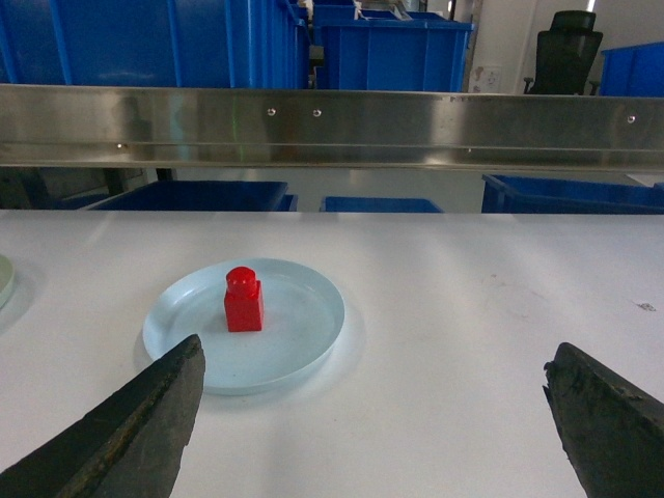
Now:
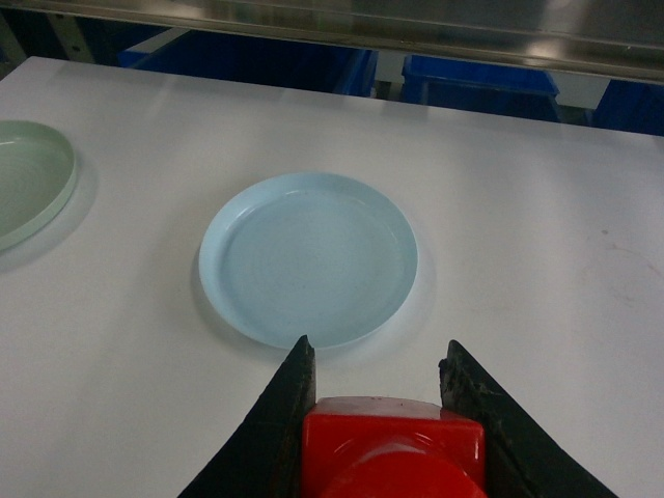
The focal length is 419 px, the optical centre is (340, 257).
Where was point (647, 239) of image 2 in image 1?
[527, 277]
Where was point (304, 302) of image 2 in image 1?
[247, 357]
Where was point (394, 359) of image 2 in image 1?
[337, 390]
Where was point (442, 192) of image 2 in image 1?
[358, 265]
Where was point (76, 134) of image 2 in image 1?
[16, 259]
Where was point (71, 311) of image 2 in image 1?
[0, 401]
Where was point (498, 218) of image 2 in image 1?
[408, 277]
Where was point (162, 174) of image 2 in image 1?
[103, 280]
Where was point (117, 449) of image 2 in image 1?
out of view
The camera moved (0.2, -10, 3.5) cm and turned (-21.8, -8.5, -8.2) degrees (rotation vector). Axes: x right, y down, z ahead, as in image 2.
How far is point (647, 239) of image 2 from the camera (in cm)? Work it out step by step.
Same point in image 1: (527, 277)
Lens distortion: small
Corrected for the turn = (527, 277) rotated by (21.8, 8.5, 8.2) degrees = (626, 143)
Disparity in y = 143 − 239 = -96 px
Pixels from centre = 143 − 257 = -114 px
Depth = (focal length × move down − pixels from centre × move ahead) / disparity = (419 × (-10) − (-114) × 3.5) / (-96) = (-4190 − (-399)) / (-96) = -3791 / (-96) = 39.5 cm
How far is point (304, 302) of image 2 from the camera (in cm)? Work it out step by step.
Same point in image 1: (247, 357)
Lens distortion: small
Corrected for the turn = (247, 357) rotated by (21.8, 8.5, 8.2) degrees = (310, 186)
Disparity in y = 186 − 302 = -116 px
Pixels from centre = 186 − 257 = -71 px
Depth = (focal length × move down − pixels from centre × move ahead) / disparity = (419 × (-10) − (-71) × 3.5) / (-116) = (-4190 − (-248.5)) / (-116) = -3941.5 / (-116) = 34.0 cm
